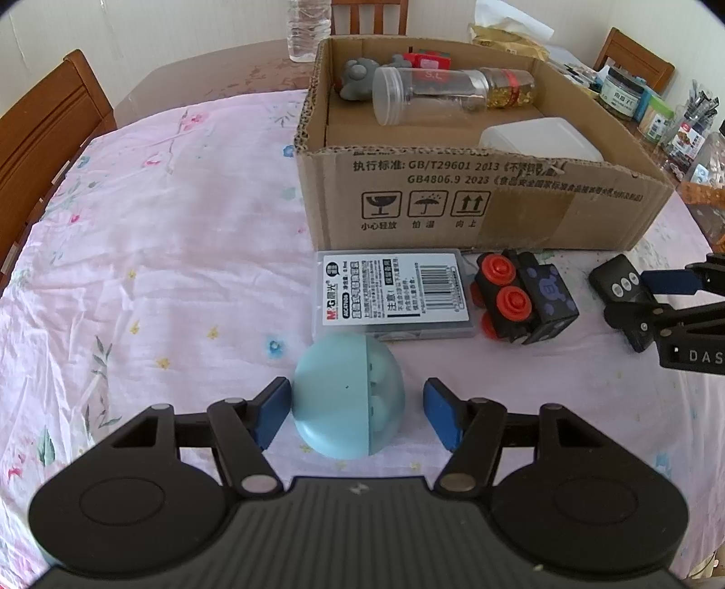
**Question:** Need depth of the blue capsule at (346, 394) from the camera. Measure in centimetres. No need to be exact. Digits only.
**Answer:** 13

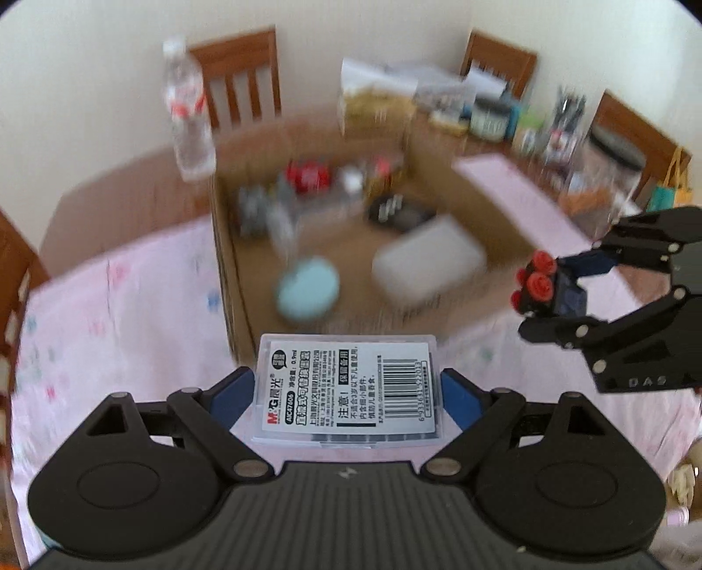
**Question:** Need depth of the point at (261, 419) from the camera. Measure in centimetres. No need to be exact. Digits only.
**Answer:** 13

